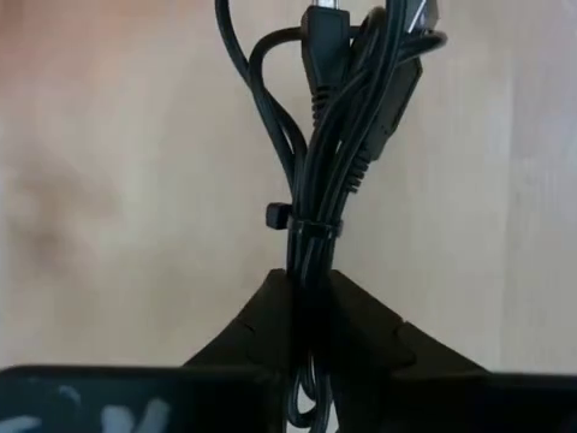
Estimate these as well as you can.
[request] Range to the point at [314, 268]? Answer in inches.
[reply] 3.6 in
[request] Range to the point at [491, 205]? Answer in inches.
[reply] 5.9 in
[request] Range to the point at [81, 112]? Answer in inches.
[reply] 5.5 in
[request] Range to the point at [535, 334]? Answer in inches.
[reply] 5.9 in
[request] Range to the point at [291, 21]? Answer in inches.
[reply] 5.7 in
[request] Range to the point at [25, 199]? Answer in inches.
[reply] 5.4 in
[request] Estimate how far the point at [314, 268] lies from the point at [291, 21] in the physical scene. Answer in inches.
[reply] 4.0 in
